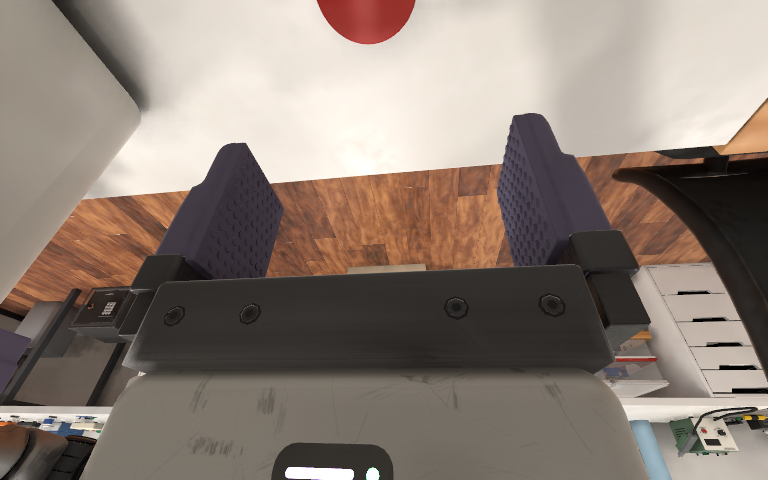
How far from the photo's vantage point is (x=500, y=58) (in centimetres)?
24.8

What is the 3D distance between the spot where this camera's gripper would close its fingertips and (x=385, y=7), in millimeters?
105

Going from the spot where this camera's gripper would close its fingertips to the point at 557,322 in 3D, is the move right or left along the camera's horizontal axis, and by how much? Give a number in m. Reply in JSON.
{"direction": "right", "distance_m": 0.033}

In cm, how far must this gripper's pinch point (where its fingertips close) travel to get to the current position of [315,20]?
17.1

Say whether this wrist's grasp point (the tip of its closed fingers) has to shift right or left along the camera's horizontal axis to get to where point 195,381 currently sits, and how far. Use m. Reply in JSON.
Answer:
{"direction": "left", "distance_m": 0.035}

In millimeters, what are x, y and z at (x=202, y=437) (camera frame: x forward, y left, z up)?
(55, 31, -34)

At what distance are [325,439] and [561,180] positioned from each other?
0.270 feet

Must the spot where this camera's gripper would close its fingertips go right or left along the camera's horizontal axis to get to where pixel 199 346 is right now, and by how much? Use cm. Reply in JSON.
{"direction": "left", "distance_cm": 3.6}

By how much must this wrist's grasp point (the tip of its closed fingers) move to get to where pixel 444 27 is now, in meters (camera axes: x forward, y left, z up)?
(0.103, -0.045, 0.125)

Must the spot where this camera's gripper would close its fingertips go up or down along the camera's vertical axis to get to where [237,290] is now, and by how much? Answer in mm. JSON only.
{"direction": "down", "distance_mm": 40}

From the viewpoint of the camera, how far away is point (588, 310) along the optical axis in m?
0.059

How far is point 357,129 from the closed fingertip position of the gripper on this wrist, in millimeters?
192

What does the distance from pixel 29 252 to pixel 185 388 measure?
0.726 ft

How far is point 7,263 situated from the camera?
180 mm

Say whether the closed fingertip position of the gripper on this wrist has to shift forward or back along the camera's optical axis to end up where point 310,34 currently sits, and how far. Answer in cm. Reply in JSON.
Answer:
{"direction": "forward", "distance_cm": 10.9}

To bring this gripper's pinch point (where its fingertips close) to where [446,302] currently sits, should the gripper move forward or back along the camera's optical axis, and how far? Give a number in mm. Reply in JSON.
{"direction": "back", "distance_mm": 64}

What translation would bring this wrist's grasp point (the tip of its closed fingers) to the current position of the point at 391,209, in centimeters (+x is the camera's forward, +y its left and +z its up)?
(138.6, -3.7, 11.6)

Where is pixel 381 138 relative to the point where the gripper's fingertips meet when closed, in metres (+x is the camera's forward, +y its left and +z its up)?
(0.182, 0.001, 0.070)

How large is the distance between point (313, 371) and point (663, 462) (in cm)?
248.7

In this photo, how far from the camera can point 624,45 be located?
238 millimetres
